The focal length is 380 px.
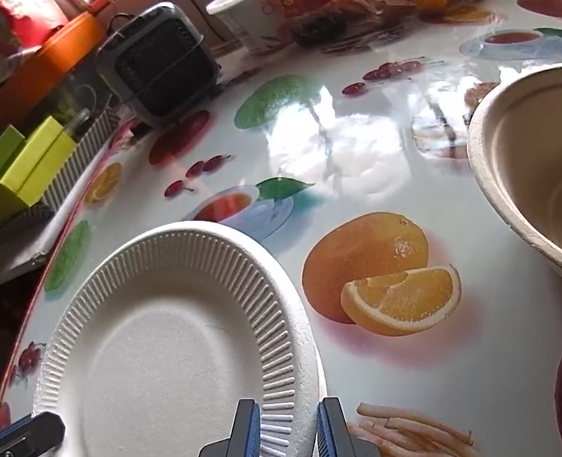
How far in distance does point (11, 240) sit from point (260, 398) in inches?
28.12

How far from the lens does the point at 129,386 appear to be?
0.160 m

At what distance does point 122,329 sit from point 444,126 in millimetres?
221

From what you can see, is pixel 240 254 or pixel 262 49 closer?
pixel 240 254

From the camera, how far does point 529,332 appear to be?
12.3 cm

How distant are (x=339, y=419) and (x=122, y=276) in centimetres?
14.0

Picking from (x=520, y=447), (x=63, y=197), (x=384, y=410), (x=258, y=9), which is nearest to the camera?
(x=520, y=447)

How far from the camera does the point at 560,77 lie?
0.450ft

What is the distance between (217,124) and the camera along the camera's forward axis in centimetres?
37.1

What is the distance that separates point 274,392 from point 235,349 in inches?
1.11

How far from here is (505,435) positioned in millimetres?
104

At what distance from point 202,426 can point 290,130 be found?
227mm

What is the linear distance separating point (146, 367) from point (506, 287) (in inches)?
6.49

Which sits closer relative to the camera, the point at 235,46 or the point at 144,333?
the point at 144,333

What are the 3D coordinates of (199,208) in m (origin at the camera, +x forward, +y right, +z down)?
(0.286, -0.061, -0.016)

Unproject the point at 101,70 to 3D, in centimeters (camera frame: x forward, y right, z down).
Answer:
(37.7, -20.0, -19.0)

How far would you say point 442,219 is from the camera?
177 millimetres

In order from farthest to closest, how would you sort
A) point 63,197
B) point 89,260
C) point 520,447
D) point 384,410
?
point 63,197 > point 89,260 > point 384,410 > point 520,447

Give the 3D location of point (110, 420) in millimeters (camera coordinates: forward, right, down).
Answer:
(154, -84, 89)

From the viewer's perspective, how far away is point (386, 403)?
0.436 feet

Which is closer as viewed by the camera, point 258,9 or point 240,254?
point 240,254

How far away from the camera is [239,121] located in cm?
34.9

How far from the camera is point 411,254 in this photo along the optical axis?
173 mm
